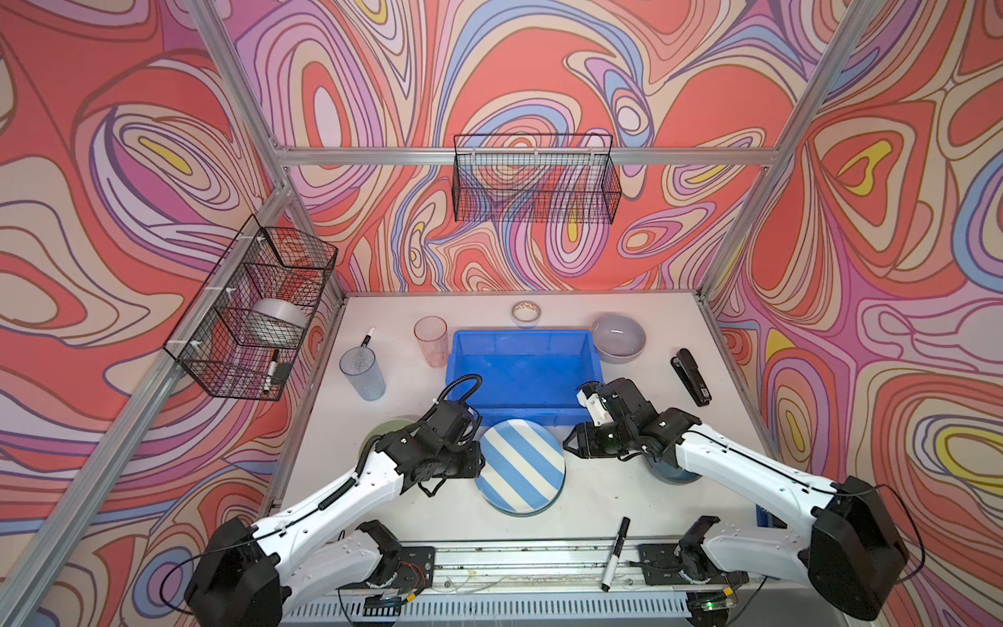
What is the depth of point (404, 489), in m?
0.57
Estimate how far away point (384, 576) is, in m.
0.66
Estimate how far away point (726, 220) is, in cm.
110.1
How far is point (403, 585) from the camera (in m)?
0.72
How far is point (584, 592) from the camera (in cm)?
72.3
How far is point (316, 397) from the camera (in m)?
1.00
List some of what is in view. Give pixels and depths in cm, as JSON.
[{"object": "pink translucent cup", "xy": [431, 332], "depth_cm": 97.0}, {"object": "grey purple bowl", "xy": [622, 338], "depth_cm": 110.0}, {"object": "black stapler", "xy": [684, 363], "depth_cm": 101.1}, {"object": "clear grey plastic cup", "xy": [359, 365], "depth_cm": 97.9}, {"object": "white tape roll", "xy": [278, 322], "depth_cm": 71.1}]
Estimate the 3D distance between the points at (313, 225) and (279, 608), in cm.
92.3
